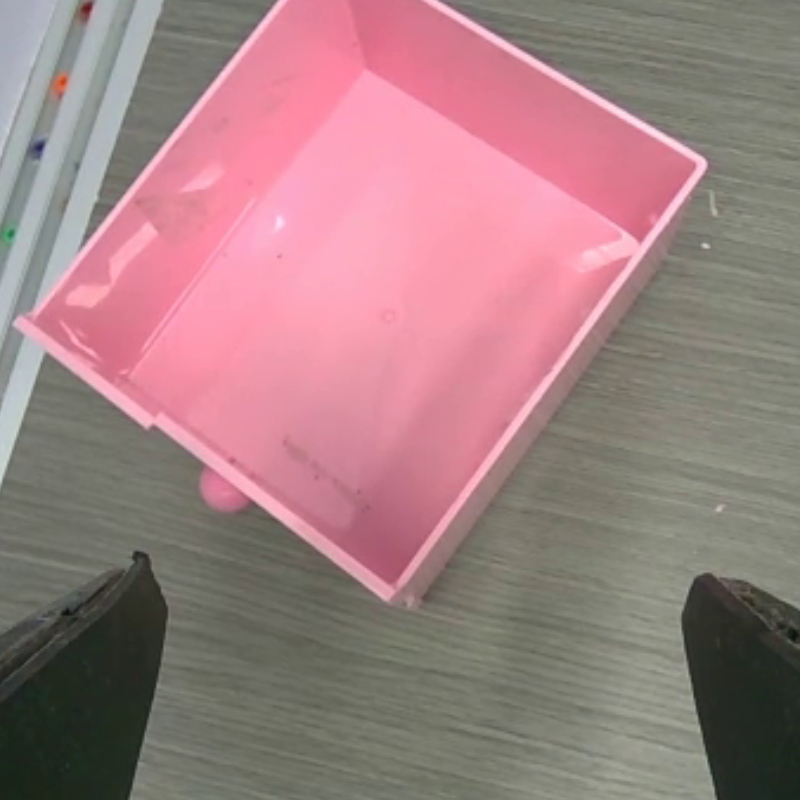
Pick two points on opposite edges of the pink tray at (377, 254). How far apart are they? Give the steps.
True span ≈ 18.8 cm
Edge pixels: (201, 485), (515, 48)
Span in pixels = √((515 − 201)² + (485 − 48)²) = 538 px
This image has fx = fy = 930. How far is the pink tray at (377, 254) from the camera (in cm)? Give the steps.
Depth = focal length × true span ÷ span in pixels = 930 × 18.8 ÷ 538 = 32.5 cm
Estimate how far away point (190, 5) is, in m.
0.39
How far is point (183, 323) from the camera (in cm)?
36.1
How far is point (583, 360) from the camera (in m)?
0.32
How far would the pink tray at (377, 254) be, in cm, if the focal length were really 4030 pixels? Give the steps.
Depth = focal length × true span ÷ span in pixels = 4030 × 18.8 ÷ 538 = 140.8 cm
